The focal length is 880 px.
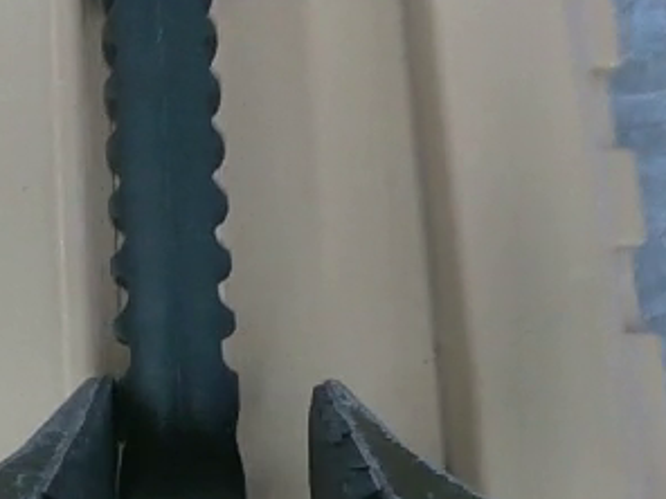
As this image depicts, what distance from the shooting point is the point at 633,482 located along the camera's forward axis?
19.4 centimetres

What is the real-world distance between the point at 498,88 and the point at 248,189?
0.199 feet

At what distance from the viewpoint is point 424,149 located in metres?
0.207

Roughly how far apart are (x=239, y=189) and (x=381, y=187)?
1.29 inches

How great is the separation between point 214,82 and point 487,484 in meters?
0.100

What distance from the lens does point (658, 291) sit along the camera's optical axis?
1.450 ft

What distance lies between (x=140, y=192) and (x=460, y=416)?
3.53 inches

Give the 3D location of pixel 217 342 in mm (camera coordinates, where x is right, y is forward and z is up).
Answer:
(-19, 143, -15)

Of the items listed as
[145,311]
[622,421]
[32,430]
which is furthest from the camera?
[622,421]

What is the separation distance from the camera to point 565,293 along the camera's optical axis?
7.80 inches

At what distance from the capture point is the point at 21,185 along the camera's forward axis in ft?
0.601

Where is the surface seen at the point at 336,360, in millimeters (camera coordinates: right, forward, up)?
(0, 195, -25)

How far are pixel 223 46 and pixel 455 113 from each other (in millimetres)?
55

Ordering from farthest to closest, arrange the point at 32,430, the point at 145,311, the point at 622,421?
the point at 622,421 → the point at 32,430 → the point at 145,311

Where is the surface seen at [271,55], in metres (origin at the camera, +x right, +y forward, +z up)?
(-0.015, 0.207, 0.045)

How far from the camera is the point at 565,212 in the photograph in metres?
0.202

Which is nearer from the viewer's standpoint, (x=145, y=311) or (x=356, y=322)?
(x=145, y=311)

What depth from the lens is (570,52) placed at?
21.2 centimetres

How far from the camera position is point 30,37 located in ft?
0.623

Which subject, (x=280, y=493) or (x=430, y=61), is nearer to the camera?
(x=280, y=493)

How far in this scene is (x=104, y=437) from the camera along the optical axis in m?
0.125

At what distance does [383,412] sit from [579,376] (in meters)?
0.042

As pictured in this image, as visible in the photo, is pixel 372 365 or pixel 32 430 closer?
pixel 32 430
